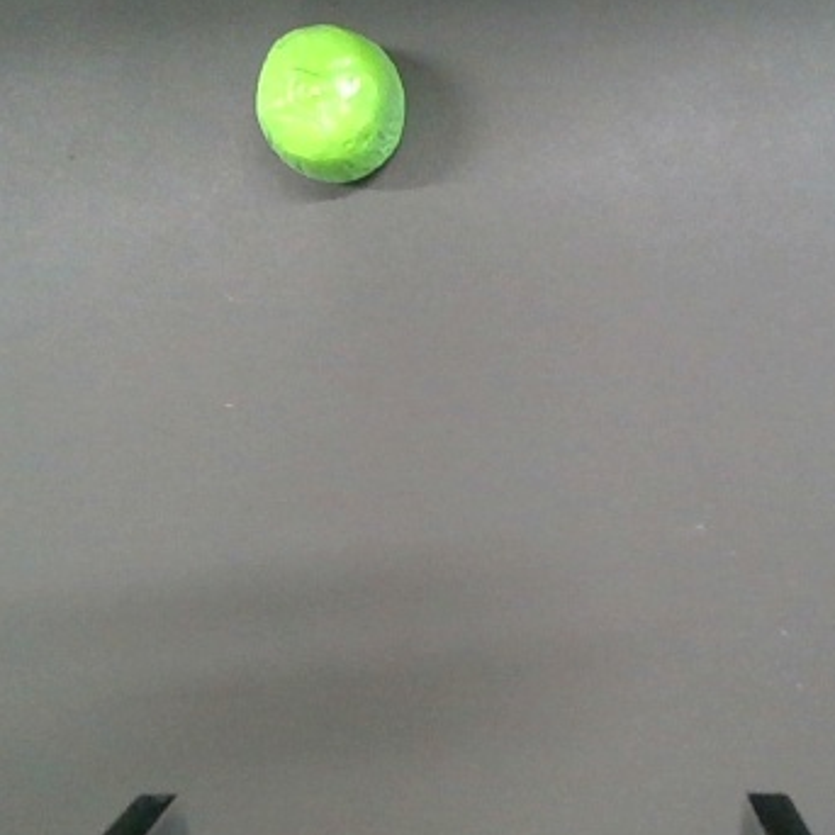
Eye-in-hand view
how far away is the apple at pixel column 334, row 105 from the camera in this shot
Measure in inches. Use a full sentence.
The picture puts the apple at pixel column 334, row 105 at a depth of 18 inches.
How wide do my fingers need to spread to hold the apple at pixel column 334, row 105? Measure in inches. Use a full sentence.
For the apple at pixel column 334, row 105, the width is 3 inches.
